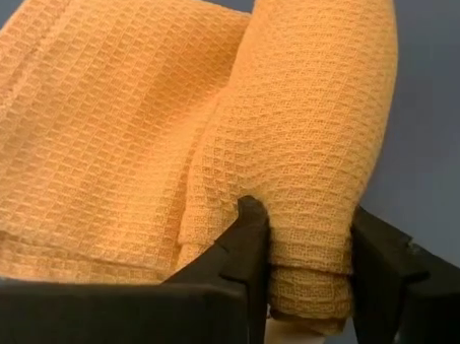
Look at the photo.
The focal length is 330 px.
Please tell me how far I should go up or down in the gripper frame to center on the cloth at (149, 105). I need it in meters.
Up: 0.033 m.

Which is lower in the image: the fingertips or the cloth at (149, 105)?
The fingertips.

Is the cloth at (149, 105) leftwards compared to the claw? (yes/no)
Yes.

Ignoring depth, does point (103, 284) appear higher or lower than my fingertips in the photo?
Lower.

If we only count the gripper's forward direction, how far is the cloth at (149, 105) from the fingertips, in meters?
0.037 m.

